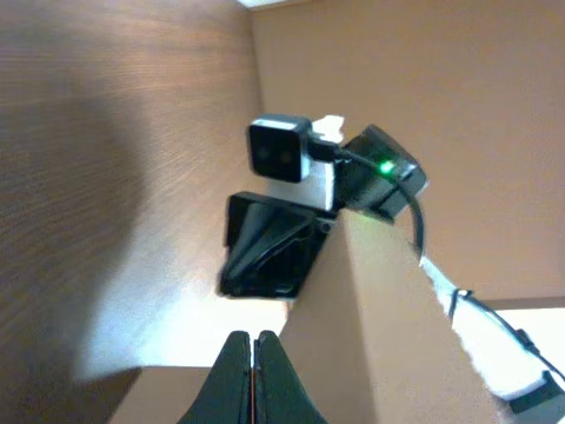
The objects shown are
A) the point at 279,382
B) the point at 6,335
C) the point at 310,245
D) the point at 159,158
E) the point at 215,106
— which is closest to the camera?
the point at 279,382

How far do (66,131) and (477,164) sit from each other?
2.841 feet

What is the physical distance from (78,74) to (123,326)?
0.603 feet

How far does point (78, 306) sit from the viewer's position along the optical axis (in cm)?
23.4

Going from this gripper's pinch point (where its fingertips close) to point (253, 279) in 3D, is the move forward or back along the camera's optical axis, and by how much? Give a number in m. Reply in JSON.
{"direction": "forward", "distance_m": 0.147}

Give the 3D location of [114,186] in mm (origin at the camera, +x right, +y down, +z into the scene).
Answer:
(-128, -19, 283)

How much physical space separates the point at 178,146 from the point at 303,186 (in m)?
0.182

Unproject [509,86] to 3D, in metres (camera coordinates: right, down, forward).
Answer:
(0.471, -0.261, 0.823)

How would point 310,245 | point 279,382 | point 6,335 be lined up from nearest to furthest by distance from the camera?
1. point 279,382
2. point 6,335
3. point 310,245

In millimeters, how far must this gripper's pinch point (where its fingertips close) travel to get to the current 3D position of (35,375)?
171

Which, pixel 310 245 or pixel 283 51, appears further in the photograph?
pixel 283 51

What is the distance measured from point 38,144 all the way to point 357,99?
75.8 cm

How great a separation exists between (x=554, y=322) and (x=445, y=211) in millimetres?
396

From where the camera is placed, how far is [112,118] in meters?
0.288

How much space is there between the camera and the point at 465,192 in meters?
0.906

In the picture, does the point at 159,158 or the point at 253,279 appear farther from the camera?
the point at 159,158

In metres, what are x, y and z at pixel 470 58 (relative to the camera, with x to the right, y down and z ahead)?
(0.388, -0.319, 0.814)

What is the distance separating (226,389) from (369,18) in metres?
0.892

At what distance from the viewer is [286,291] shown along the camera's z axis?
0.264 meters

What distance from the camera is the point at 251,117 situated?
782mm

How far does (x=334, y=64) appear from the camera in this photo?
85.4 centimetres

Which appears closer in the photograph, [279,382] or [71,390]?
[279,382]

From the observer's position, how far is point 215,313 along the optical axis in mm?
484

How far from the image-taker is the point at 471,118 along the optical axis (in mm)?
851

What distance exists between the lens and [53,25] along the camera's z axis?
230mm

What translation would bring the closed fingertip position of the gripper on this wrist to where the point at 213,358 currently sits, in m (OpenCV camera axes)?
(-0.078, 0.146, 0.368)

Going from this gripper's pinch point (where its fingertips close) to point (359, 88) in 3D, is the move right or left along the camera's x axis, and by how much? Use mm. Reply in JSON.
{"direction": "right", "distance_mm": 177}
